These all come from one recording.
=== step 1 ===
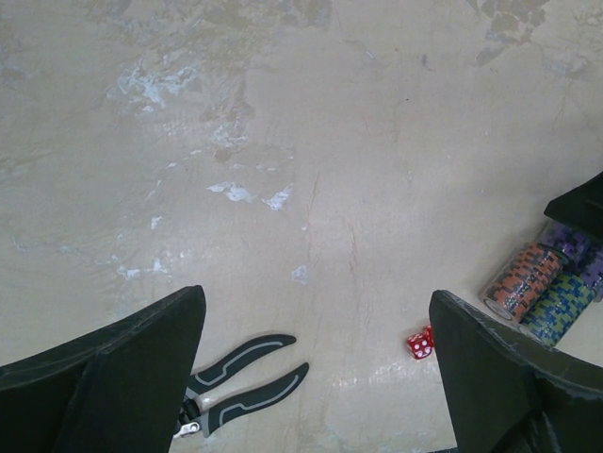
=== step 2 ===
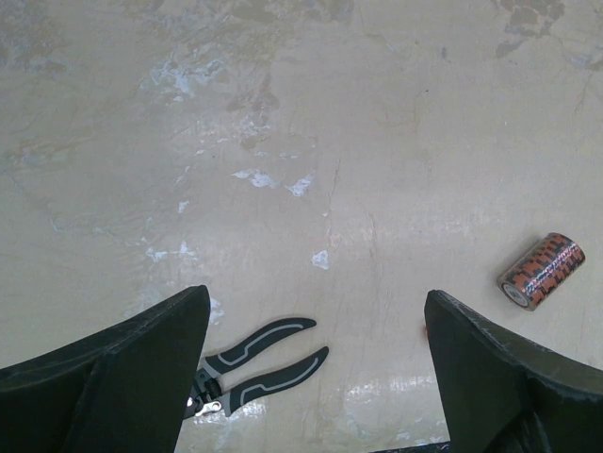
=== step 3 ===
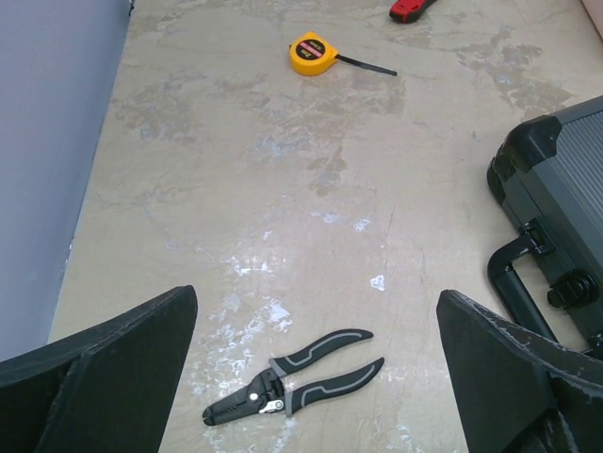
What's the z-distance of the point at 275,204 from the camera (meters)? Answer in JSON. {"value_m": 0.481}
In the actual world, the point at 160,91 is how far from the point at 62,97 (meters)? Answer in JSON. {"value_m": 0.115}
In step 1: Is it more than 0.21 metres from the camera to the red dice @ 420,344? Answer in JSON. {"value": true}
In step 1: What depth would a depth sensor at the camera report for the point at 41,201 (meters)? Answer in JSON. {"value_m": 0.360}
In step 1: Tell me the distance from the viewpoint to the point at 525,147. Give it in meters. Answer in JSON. {"value_m": 0.383}
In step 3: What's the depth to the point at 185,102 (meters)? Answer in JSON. {"value_m": 0.554}
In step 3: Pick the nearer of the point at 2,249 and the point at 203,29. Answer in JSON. {"value": "point at 2,249"}
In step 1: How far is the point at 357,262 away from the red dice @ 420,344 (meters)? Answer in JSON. {"value_m": 0.094}
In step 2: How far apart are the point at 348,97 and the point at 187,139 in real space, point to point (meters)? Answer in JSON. {"value_m": 0.154}
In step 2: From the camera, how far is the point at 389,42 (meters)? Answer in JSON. {"value_m": 0.387}
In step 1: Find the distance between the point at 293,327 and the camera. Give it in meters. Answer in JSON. {"value_m": 0.367}
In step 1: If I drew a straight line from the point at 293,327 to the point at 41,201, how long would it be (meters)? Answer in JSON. {"value_m": 0.239}
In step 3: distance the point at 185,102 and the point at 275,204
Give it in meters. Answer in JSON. {"value_m": 0.200}
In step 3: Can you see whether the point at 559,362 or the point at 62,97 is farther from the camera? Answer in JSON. {"value": "point at 62,97"}
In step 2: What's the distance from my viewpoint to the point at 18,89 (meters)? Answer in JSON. {"value_m": 0.383}
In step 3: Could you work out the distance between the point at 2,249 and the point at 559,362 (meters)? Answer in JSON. {"value_m": 0.471}
